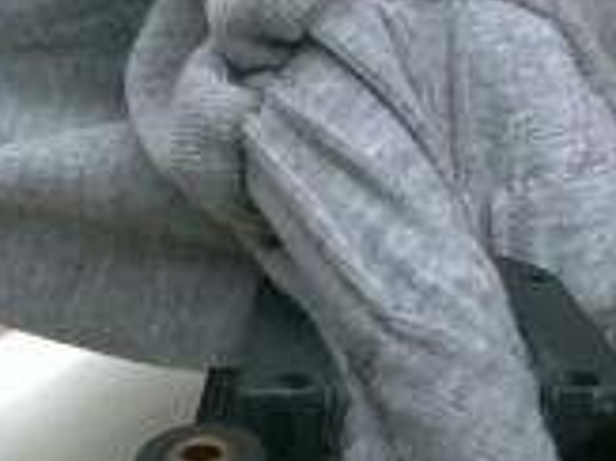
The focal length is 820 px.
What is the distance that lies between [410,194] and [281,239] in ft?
0.057

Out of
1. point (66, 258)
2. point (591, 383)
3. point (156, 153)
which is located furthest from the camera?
point (66, 258)

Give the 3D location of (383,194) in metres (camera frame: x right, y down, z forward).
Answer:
(0.008, -0.004, 0.089)

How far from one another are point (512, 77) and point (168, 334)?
6.6 centimetres

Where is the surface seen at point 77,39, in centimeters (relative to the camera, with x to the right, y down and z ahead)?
(-3.2, -2.7, 11.7)

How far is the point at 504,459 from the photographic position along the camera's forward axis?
0.076 m

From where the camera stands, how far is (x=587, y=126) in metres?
0.121

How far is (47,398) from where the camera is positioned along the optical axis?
0.248m

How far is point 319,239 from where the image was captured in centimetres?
8.7

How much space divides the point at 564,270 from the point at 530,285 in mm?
26

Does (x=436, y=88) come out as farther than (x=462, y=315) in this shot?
Yes

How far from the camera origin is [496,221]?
0.381 ft

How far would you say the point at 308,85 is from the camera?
9.4 centimetres

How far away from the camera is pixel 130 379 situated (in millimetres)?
255

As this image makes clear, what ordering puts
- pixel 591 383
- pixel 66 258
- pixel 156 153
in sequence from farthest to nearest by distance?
pixel 66 258 > pixel 156 153 > pixel 591 383

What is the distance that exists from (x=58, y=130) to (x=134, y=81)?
18 mm

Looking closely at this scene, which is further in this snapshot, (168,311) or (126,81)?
(168,311)

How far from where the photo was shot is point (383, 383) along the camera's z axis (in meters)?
0.082

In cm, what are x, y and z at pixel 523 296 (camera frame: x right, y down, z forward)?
(2.5, 0.8, 9.5)

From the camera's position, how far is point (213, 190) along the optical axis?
9.6 centimetres

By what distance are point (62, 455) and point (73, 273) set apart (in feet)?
0.433

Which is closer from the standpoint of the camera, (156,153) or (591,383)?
(591,383)
